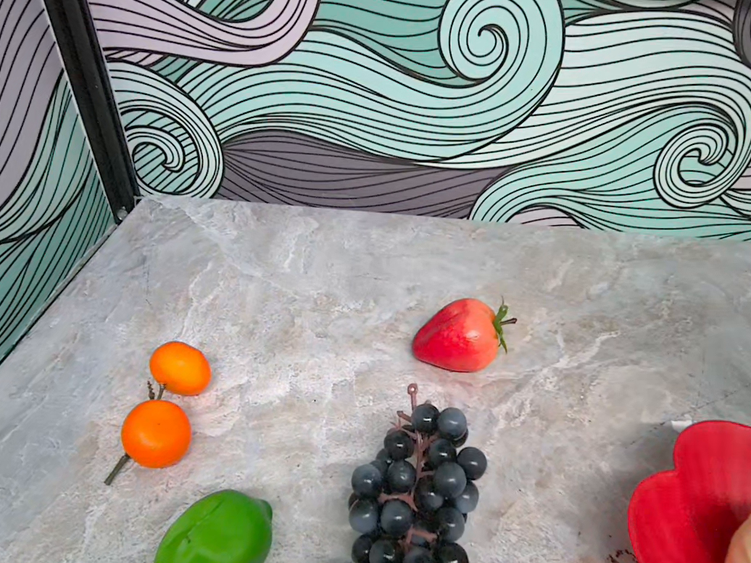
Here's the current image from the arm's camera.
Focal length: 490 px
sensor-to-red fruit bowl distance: 32.5 cm.
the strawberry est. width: 7.1 cm.
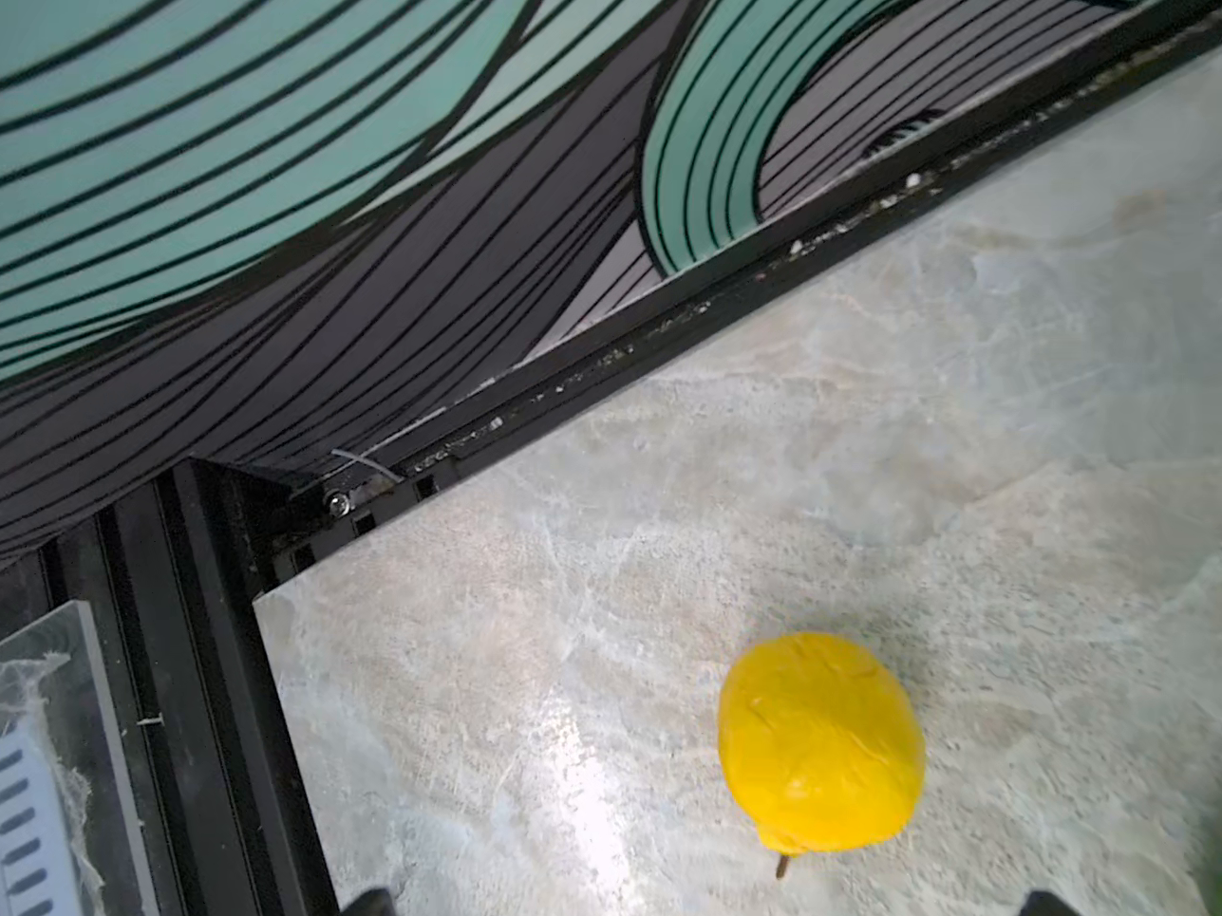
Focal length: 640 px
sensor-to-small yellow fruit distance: 14.7 cm.
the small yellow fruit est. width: 4.9 cm.
